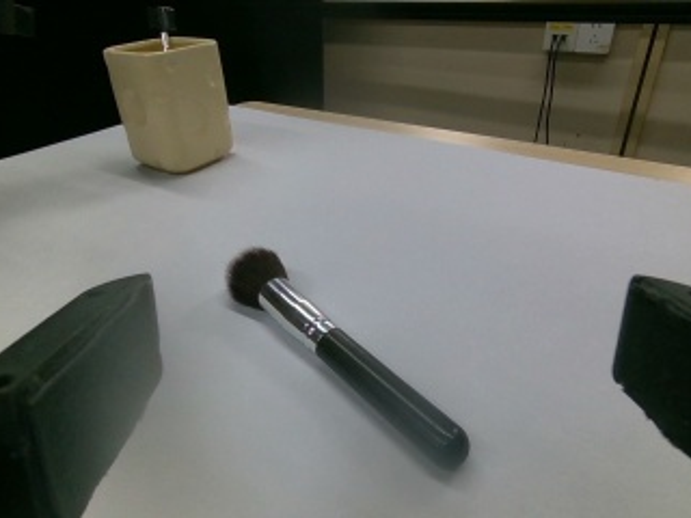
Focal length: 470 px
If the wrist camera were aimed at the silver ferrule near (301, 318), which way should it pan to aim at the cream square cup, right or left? Left
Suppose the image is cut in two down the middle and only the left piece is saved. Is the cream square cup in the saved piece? Yes
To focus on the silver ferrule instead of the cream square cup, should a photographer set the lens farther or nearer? Nearer
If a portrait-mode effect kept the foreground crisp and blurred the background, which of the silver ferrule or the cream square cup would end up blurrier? The cream square cup
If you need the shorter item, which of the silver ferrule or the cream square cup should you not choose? The cream square cup
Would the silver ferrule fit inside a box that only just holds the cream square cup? Yes
